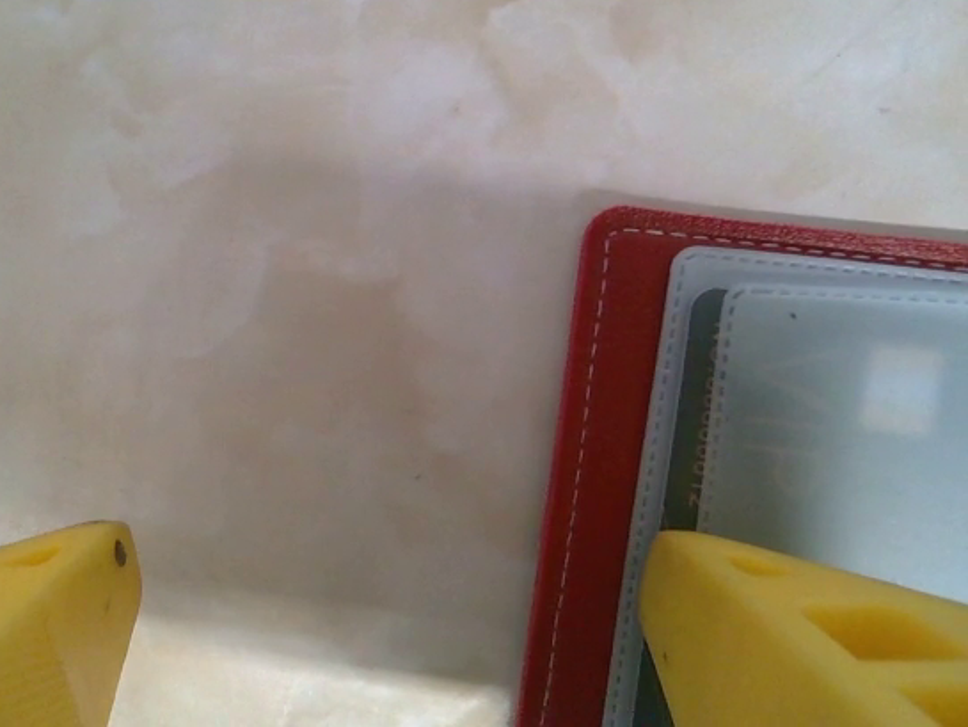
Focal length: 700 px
Laterally, the red card holder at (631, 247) lies away from the gripper tips by 1.3 inches right.
Per the wrist feed, pointing the jaws at the red card holder needs a move up.
Along the gripper's pointing direction, the red card holder lies ahead of the fingertips by 0.8 inches.
